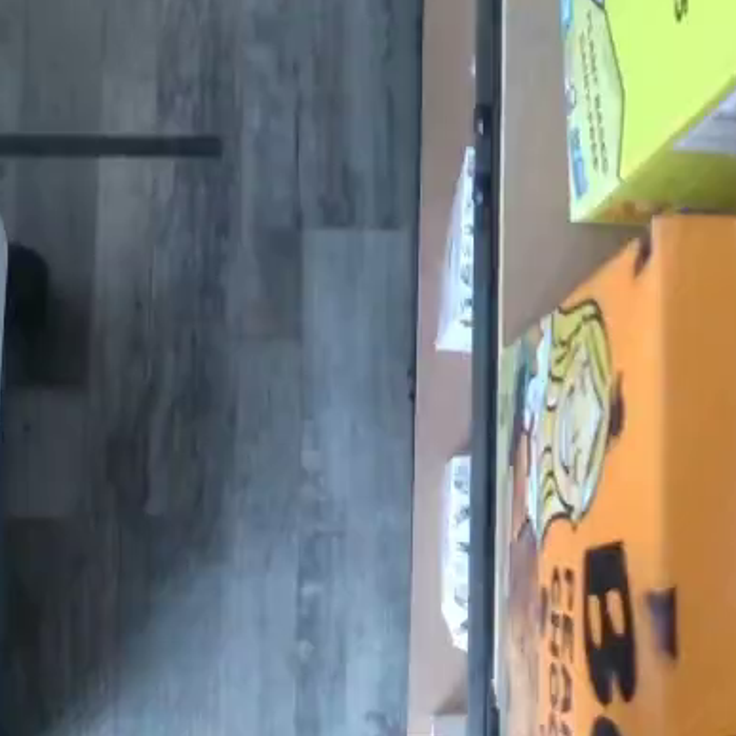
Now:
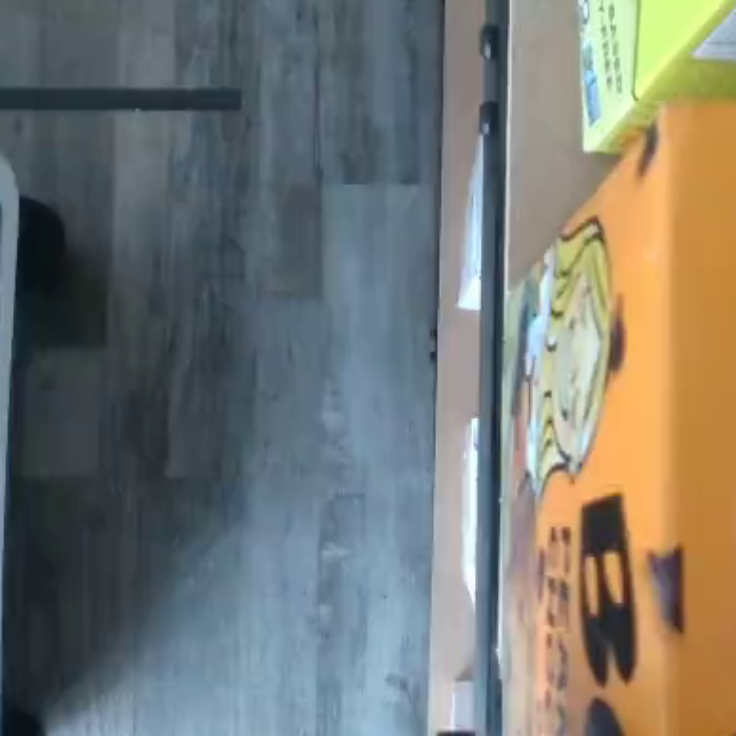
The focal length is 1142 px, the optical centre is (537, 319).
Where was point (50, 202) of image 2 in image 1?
[35, 247]
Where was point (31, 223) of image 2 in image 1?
[15, 267]
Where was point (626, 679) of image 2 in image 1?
[628, 700]
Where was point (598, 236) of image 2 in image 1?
[596, 317]
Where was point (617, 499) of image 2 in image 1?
[617, 546]
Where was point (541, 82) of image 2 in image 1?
[532, 158]
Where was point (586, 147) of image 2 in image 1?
[573, 217]
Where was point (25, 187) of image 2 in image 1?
[12, 233]
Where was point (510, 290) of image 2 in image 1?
[504, 348]
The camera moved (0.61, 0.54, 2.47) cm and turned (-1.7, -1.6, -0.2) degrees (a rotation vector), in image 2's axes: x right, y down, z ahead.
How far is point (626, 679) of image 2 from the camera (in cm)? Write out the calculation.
In image 1: (628, 700)
Lens distortion: small
Without the rotation = (628, 700) rotated by (1.7, 1.6, 0.2) degrees = (658, 664)
Parallax in x = 658 - 626 = 32 px
Pixels from centre = 658 - 537 = 121 px
Depth = (focal length × move right - pixels from centre × move ahead) / parallax = (1142 × 0.61 - 121 × 2.47) / 32 = (696.62 - 298.87) / 32 = 397.75 / 32 = 12.4 cm
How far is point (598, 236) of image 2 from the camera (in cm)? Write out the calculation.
In image 1: (596, 317)
Lens distortion: small
Without the rotation = (596, 317) rotated by (1.7, 1.6, 0.2) degrees = (628, 283)
Parallax in y = 283 - 236 = 47 px
Pixels from centre = 283 - 319 = -36 px
Depth = (focal length × move down - pixels from centre × move ahead) / parallax = (1142 × 0.54 - (-36) × 2.47) / 47 = (616.68 - (-88.92)) / 47 = 705.6 / 47 = 15.0 cm
